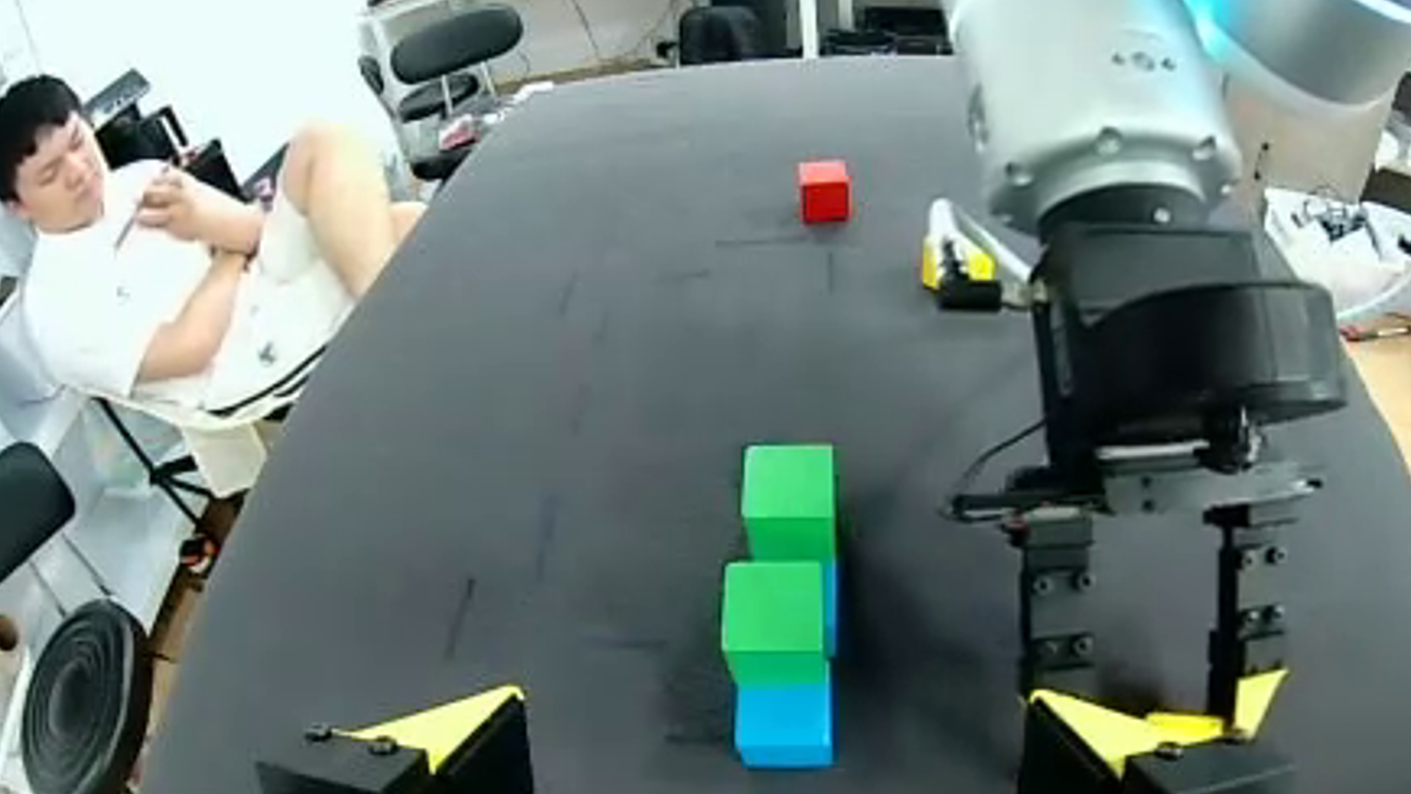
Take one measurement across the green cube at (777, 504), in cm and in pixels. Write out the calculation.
Real span ≈ 3.0 cm
Edge pixels: (742, 504), (833, 504)
Span in pixels = 833 - 742 = 91 px
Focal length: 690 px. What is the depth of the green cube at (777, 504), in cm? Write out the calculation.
Distance = focal length · real span / span in pixels = 690 · 3.0 / 91 = 22.7 cm
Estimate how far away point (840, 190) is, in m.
0.42
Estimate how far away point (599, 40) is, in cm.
249.9
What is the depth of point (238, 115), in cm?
145.7
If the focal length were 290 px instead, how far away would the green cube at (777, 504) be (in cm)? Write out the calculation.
Distance = focal length · real span / span in pixels = 290 · 3.0 / 91 = 9.6 cm
